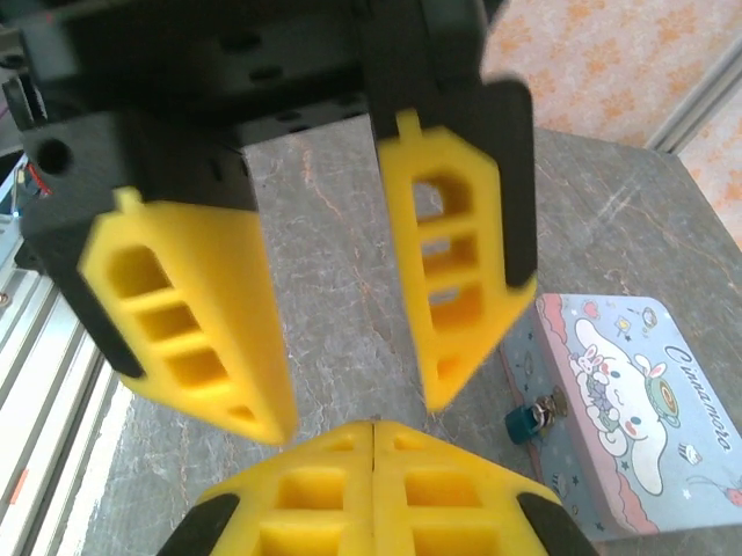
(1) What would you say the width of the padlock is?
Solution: Roughly 0.8 in
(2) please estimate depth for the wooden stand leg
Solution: Not found
